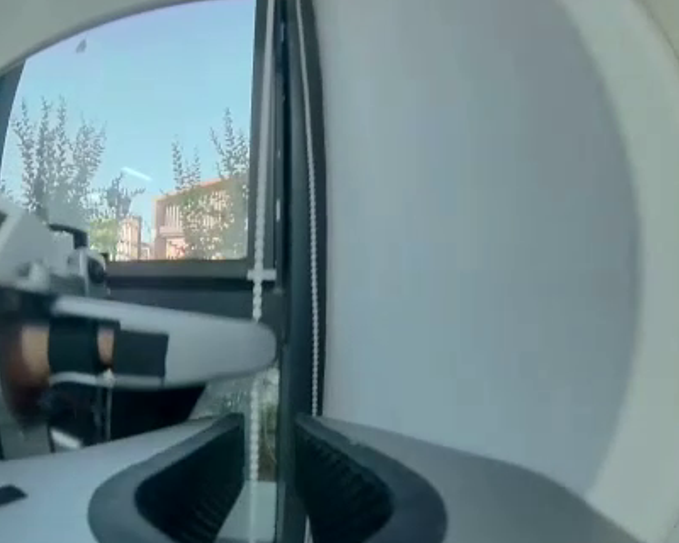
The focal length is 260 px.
[request] Estimate the camera's range to the spot at pixel (116, 369). In m, please. Tell me briefly.
[reply] 0.069 m, roughly.
[request] camera to the spot at pixel (87, 291) distance pls
In m, please. Tell me briefly.
[reply] The camera is 0.097 m from the spot at pixel (87, 291).
[request] What's the as-the-crow-flies distance from the spot at pixel (177, 319) to the spot at pixel (173, 265) (m)? Tell me briefly.
[reply] It's about 0.201 m.
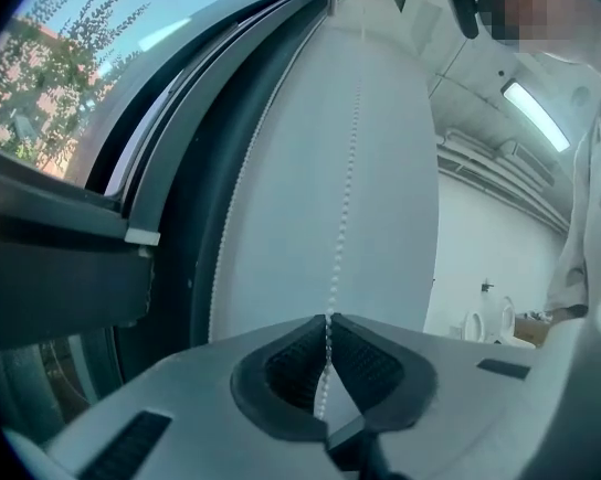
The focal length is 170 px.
[request] Estimate the camera's range to the spot at pixel (292, 302). In m, please. Tell me briefly.
[reply] 0.154 m, roughly.
[request] camera to the spot at pixel (180, 146) distance pls
In m, please. Tell me briefly.
[reply] The camera is 0.122 m from the spot at pixel (180, 146).
[request] What's the as-the-crow-flies distance from the spot at pixel (452, 286) to the spot at pixel (402, 351) (m)? Tell me briefly.
[reply] It's about 2.230 m.
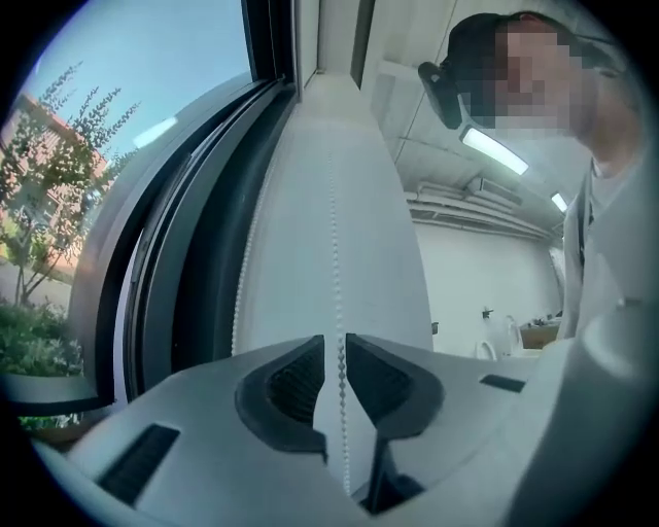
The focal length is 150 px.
[request] Estimate the camera's range to the spot at pixel (377, 163). In m, please. Tell me briefly.
[reply] 0.243 m, roughly.
[request] camera to the spot at pixel (267, 349) distance pls
In m, please. Tell me briefly.
[reply] The camera is 0.079 m from the spot at pixel (267, 349).
[request] What's the as-the-crow-flies distance from the spot at pixel (455, 144) to the spot at pixel (354, 243) (m)? Tell me briefly.
[reply] It's about 2.023 m.
